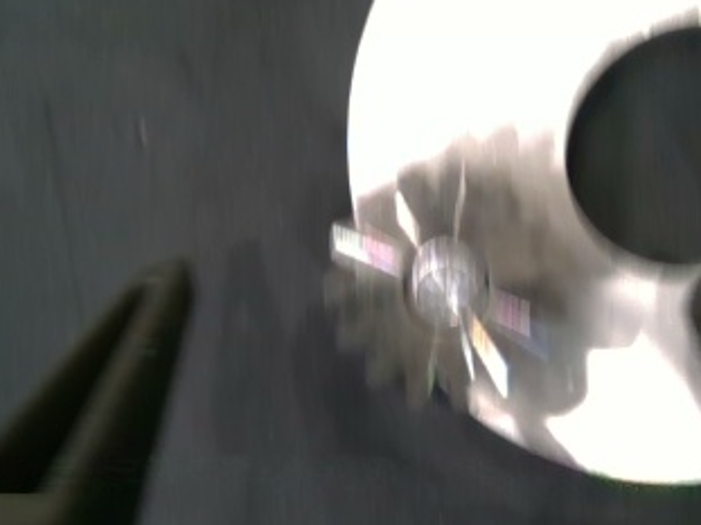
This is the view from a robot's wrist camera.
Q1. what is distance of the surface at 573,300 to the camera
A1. 150 millimetres

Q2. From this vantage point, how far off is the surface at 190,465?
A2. 174 millimetres

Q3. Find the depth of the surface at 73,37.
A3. 160 millimetres

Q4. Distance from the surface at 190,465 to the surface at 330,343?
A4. 46 millimetres

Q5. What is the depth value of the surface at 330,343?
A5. 165 millimetres

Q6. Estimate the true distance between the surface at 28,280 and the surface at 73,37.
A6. 55 millimetres

